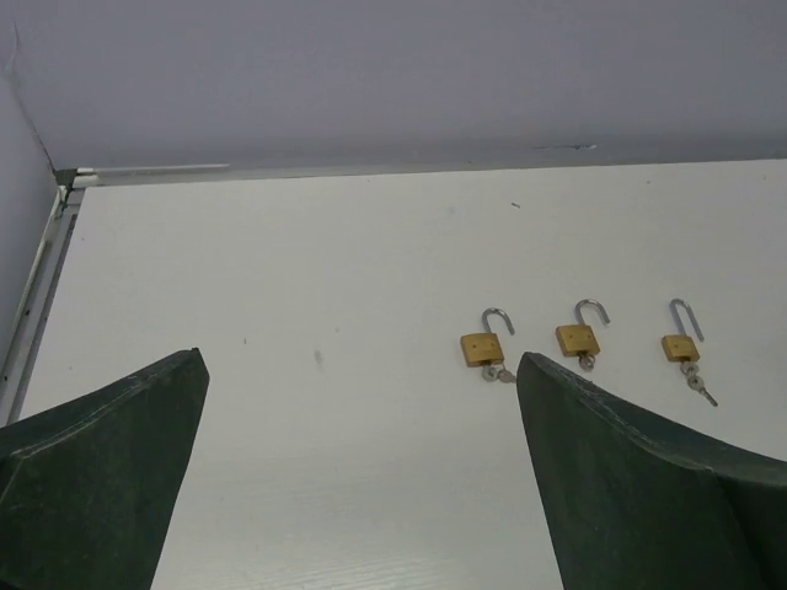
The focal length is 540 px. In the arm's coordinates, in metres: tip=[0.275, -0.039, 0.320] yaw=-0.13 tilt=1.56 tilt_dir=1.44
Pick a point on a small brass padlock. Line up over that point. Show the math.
Small brass padlock: pixel (577, 338)
Spot straight below the gripper: (352, 584)
Error right in the picture ≈ 0.217 m
Error up in the picture ≈ 0.228 m
Picture right, in the arm's axes = (cos(yaw), sin(yaw)) = (cos(-0.13), sin(-0.13)) = (0.992, -0.130)
Picture up, in the arm's axes = (-sin(yaw), cos(yaw)) = (0.130, 0.992)
Move = error right × picture right + error up × picture up = 0.217 × (0.992, -0.130) + 0.228 × (0.130, 0.992) = (0.245, 0.198) m
Target = tip + move = (0.275, -0.039) + (0.245, 0.198) = (0.520, 0.159) m
Distance to move = √(0.245² + 0.198²) = 0.315 m
Already lined up (within 0.02 m)? 0.315 ≥ 0.02, so no
